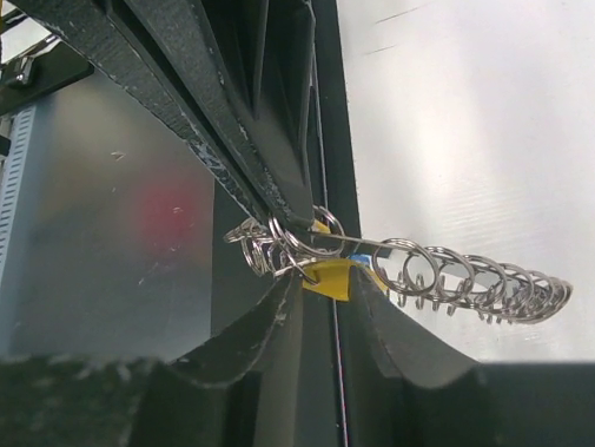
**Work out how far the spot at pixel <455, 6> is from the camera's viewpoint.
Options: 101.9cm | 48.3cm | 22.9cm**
48.3cm

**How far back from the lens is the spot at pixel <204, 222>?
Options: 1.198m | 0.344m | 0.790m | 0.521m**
0.521m

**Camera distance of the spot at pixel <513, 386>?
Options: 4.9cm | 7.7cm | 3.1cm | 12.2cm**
3.1cm

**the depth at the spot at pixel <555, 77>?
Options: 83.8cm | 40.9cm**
40.9cm

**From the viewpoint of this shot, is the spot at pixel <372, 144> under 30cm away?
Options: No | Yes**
No

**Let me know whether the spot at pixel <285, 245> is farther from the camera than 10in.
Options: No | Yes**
No

